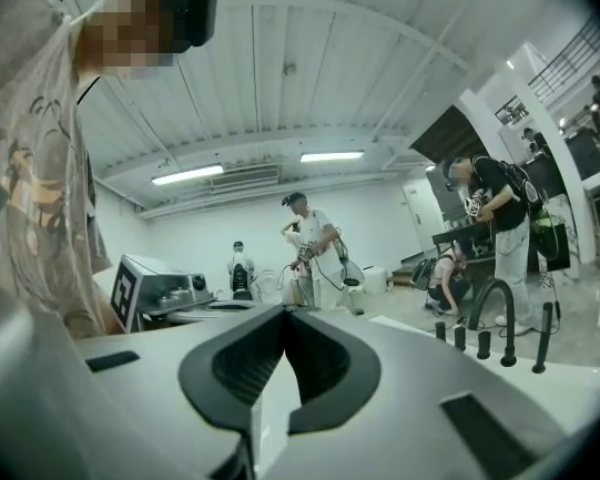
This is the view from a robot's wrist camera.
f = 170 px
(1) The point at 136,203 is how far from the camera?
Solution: 2361 millimetres.
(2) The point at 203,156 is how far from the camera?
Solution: 2185 millimetres.
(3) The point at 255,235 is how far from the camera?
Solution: 3432 millimetres.
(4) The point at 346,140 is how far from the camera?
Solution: 2674 millimetres.
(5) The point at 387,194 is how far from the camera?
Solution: 4149 millimetres.
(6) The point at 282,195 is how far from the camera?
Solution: 3645 millimetres.
